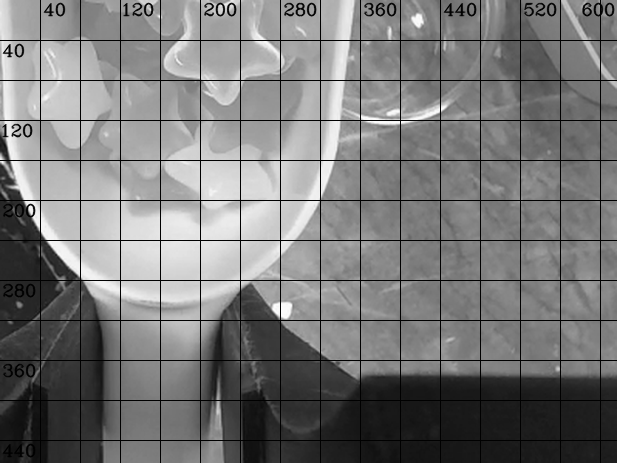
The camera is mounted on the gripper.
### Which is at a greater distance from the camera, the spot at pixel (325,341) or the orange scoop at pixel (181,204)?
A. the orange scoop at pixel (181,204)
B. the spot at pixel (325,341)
B.

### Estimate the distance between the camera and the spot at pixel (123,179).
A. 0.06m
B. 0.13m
B.

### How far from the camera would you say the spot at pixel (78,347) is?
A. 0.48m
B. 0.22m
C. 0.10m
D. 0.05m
C.

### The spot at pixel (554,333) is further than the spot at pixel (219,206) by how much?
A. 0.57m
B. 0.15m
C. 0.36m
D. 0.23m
D.

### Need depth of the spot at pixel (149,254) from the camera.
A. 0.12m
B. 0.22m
A.

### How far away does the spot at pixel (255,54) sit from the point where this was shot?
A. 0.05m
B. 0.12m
B.

